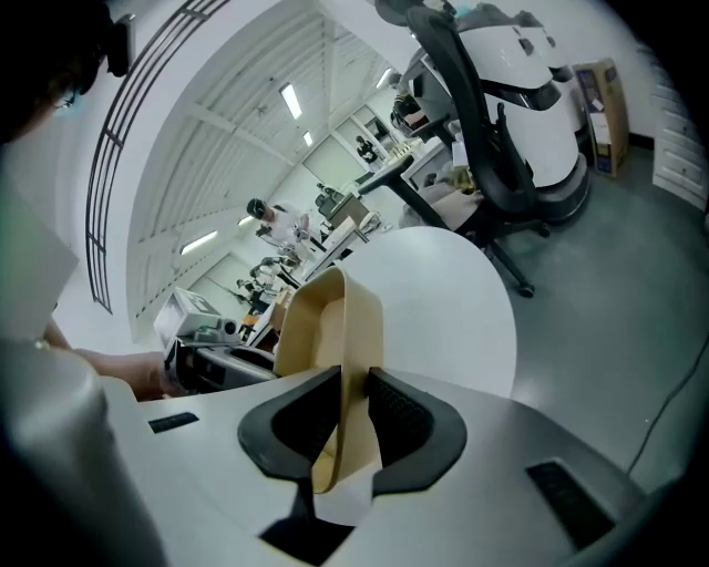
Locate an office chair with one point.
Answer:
[472, 120]

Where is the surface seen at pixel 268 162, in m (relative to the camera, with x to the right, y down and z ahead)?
(-2.265, -3.305, 3.501)

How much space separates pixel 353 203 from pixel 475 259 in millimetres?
3622

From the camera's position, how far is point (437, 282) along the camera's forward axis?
7.41 inches

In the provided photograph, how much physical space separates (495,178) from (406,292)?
1.529 ft

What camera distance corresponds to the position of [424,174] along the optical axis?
45.42 inches

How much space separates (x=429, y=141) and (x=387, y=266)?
1.93 m

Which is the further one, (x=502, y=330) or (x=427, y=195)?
(x=427, y=195)

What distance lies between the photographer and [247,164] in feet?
9.03

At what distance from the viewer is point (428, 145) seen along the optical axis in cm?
119.1

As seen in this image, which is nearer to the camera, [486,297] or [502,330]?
[502,330]

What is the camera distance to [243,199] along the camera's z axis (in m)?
3.90

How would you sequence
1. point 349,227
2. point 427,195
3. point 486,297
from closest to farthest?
point 486,297 < point 427,195 < point 349,227

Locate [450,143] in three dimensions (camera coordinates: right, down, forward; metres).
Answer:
(0.484, -0.736, 0.625)

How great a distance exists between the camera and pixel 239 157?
7.674 feet

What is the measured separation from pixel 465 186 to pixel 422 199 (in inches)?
7.47

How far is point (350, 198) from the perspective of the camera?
10.739 feet

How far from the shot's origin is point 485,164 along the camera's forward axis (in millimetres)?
326
